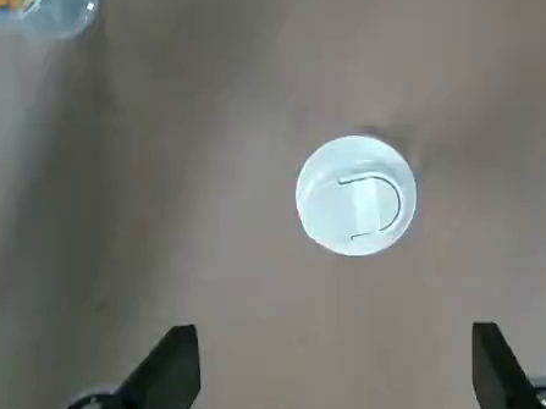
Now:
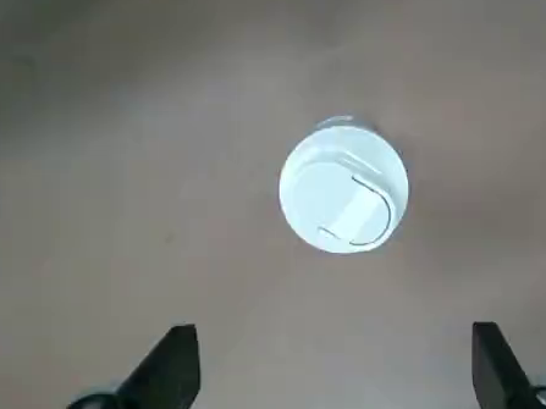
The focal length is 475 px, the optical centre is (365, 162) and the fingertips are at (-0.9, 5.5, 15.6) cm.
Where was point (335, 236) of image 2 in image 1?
[367, 233]
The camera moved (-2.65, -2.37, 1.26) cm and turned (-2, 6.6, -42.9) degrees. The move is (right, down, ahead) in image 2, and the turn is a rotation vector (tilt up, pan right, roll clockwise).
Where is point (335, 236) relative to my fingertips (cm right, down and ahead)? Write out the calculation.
Same point in image 1: (367, 233)
Lens distortion: small
With the camera's turn undone = (367, 233) rotated by (2, -6.6, 42.9) degrees = (274, 181)
Parallax in x = 274 - 335 = -61 px
Pixels from centre = 274 - 365 = -91 px
Depth = (focal length * move right - pixels from centre * move ahead) / parallax = (475 * (-2.65) - (-91) * 1.26) / (-61) = (-1258.75 - (-114.66)) / (-61) = -1144.09 / (-61) = 18.8 cm
Right of the camera = (x - centre x) * depth / focal length = (335 - 365) * 18.8 / 475 = -1.2 cm
Down from the camera = (y - centre y) * depth / focal length = (236 - 162) * 18.8 / 475 = 2.9 cm
Offset = (right, down, depth) - fingertips = (-1.2, 2.9, 18.8) - (-0.9, 5.5, 15.6) = (-0.3, -2.6, 3.2) cm
Between the fingers? no
